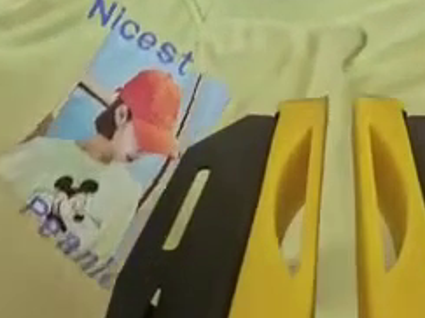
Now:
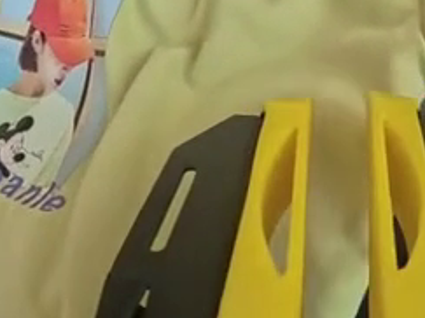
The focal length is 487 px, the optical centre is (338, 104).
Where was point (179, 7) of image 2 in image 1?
hidden
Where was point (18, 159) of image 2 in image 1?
[77, 219]
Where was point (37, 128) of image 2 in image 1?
[100, 195]
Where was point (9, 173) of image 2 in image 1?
[66, 229]
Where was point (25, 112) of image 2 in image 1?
[90, 174]
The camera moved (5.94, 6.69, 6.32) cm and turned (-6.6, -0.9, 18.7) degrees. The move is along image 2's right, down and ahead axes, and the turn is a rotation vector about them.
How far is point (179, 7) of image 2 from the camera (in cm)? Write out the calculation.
Match in image 1: hidden, so can't triangulate
Depth by eye ≈ 29.6 cm
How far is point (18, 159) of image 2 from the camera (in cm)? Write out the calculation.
Match in image 1: (77, 219)
Lens distortion: too large to triangulate
Depth by eye ≈ 28.9 cm
